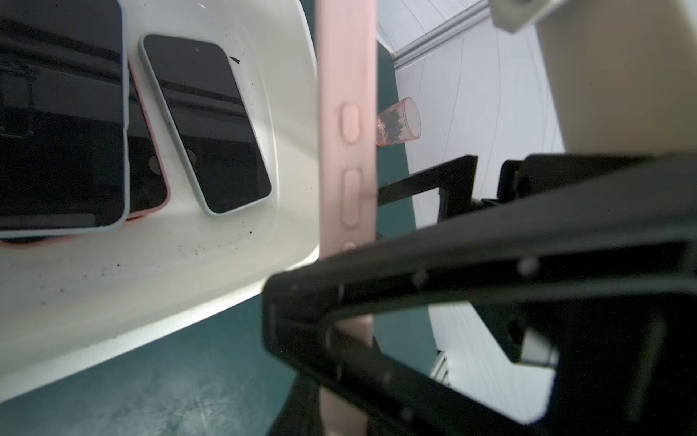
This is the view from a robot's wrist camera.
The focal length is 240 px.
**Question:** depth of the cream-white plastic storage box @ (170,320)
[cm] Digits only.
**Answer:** 12.3

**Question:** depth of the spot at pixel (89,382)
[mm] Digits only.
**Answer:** 153

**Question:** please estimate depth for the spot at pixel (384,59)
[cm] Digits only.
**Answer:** 58.8

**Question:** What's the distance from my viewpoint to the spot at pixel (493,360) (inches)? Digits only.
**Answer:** 21.8

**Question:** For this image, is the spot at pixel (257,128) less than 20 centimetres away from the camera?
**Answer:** no

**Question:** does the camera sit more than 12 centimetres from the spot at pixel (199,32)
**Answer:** yes

